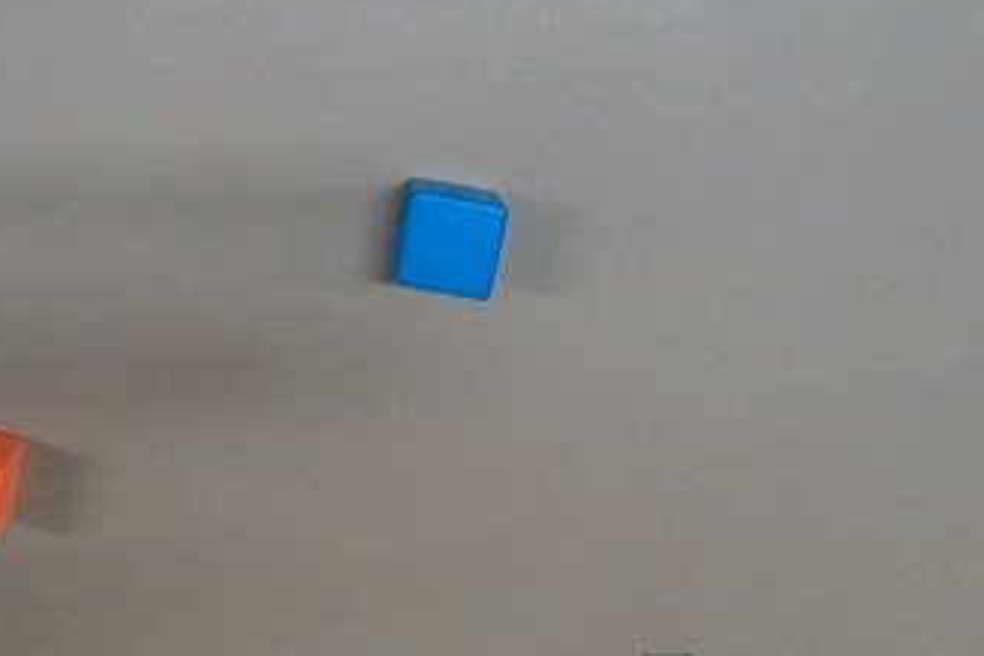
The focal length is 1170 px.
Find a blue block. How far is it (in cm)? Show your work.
Position in the image: (458, 221)
Endpoints: (443, 293), (460, 186)
Apparent size = sqrt((460 - 443)^2 + (293 - 186)^2) = 108 px
Real size: about 5.5 cm
Distance = focal length * real size / apparent size = 1170 * 5.5 / 108 = 59.6 cm
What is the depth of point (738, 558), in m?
0.677
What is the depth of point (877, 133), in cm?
62.4
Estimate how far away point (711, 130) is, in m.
0.625
